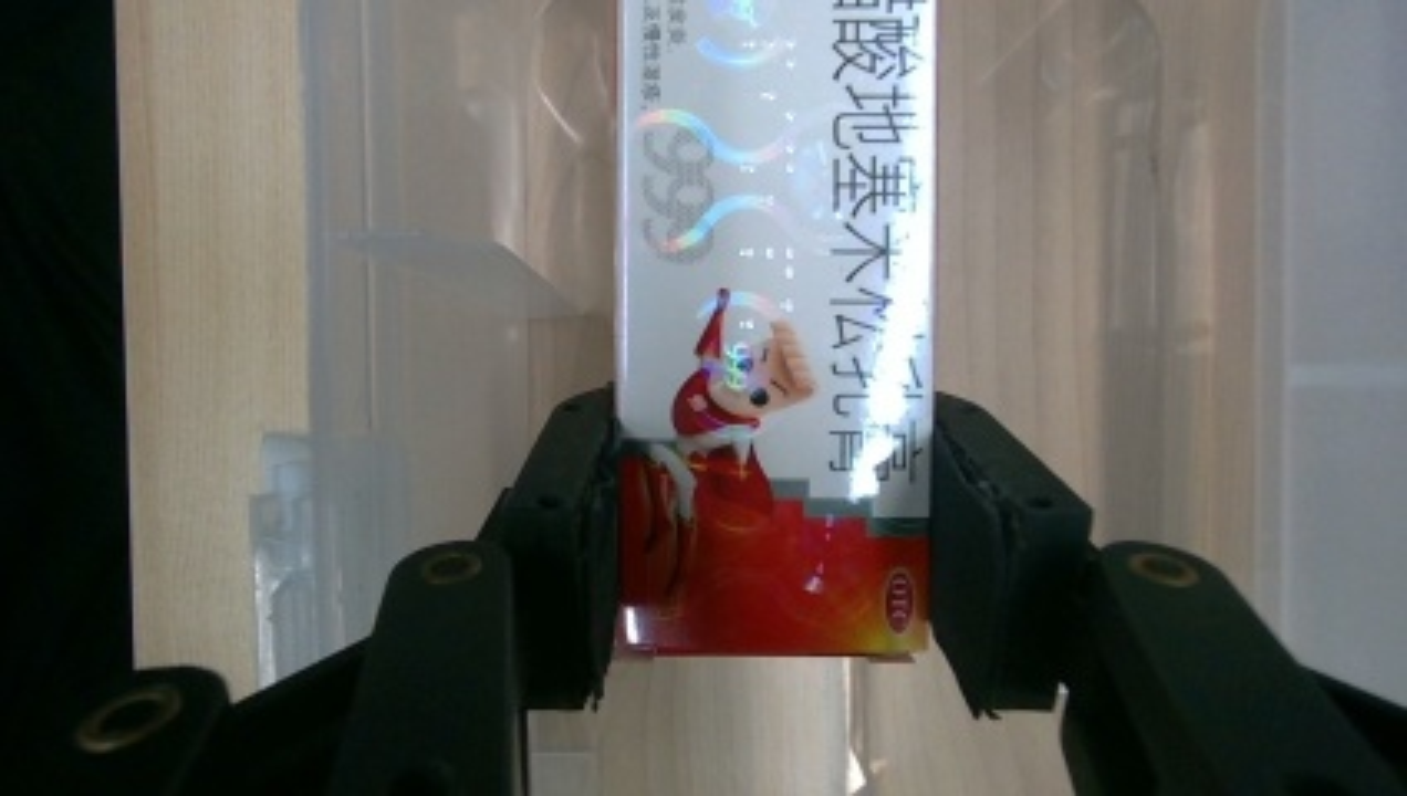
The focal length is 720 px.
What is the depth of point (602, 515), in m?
0.082
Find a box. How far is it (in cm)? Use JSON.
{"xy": [778, 91], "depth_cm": 8.9}
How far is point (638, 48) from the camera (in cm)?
9.0
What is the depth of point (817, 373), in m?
0.090
